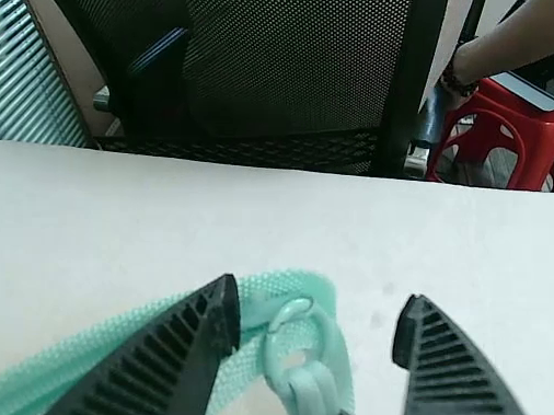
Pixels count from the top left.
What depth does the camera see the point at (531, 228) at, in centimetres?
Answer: 31.2 cm, roughly.
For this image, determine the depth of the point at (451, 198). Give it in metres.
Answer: The camera is 0.321 m from the point at (451, 198).
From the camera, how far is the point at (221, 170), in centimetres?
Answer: I'd say 32.9 cm.
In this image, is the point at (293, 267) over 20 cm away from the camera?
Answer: Yep
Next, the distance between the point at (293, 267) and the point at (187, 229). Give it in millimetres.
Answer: Roughly 70 mm.
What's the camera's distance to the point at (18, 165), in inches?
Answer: The depth is 12.9 in.
